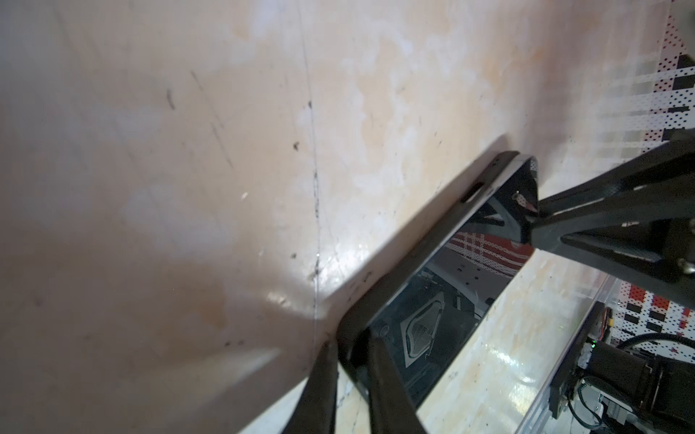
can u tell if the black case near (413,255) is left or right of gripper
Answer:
right
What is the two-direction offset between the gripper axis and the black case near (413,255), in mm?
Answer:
29 to the right, 22 up
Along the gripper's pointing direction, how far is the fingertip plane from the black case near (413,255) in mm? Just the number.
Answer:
29
